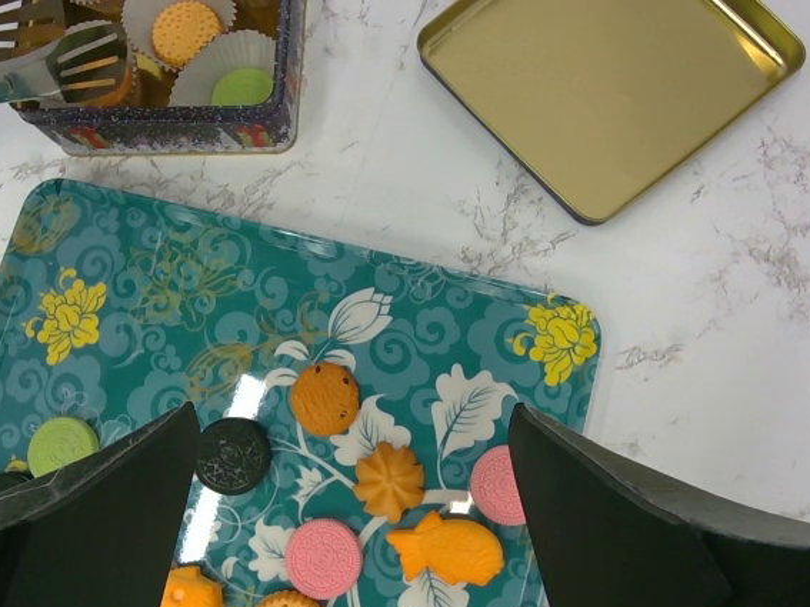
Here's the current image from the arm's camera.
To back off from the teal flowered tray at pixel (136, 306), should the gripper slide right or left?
right
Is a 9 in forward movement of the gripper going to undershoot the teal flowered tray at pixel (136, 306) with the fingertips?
no
